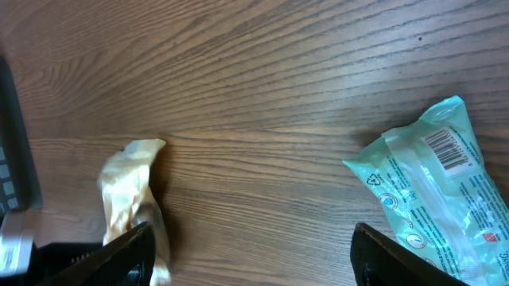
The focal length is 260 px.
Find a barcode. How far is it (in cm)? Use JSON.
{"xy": [442, 143], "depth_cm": 16.2}
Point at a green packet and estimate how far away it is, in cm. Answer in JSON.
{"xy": [419, 167], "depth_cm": 16.9}
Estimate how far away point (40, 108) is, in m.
0.487
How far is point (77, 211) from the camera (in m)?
0.505
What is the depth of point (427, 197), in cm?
16.8
